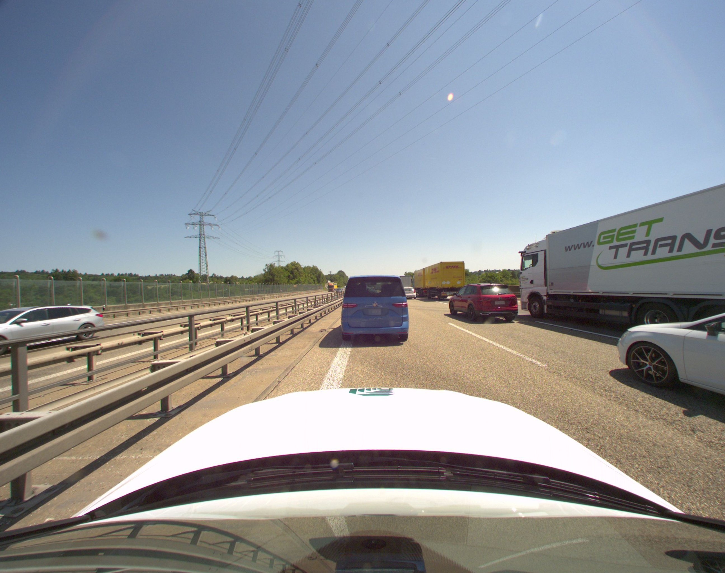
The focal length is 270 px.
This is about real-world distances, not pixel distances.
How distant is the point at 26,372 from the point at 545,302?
48.6 ft

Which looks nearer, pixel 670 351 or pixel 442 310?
pixel 670 351

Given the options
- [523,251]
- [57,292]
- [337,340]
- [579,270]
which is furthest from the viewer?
[57,292]

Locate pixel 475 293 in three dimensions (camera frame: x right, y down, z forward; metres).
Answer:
(4.64, 0.39, 11.61)

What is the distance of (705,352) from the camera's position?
11.2 feet

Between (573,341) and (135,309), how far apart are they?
18.1 metres

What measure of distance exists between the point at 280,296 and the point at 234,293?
2179 cm

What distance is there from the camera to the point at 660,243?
717cm

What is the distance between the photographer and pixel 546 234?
11481 millimetres

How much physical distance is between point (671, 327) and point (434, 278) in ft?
89.9

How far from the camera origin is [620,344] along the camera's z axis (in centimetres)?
456

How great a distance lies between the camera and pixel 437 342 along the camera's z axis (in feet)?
24.1

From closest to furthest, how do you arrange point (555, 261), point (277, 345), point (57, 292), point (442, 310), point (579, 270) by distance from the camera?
point (277, 345), point (579, 270), point (555, 261), point (442, 310), point (57, 292)

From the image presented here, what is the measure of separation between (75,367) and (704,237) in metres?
14.6

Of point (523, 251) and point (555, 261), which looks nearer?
point (555, 261)

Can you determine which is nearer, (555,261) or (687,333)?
(687,333)

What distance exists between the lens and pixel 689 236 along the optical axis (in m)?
6.55

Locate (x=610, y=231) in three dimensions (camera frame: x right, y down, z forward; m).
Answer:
(7.79, -1.68, 8.69)

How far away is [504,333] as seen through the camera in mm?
8499

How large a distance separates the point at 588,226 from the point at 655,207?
2.12 meters

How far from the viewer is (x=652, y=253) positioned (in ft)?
24.2

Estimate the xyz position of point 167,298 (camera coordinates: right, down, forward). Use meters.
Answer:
(-24.06, 1.59, 32.63)

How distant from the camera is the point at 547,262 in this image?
11.5 metres
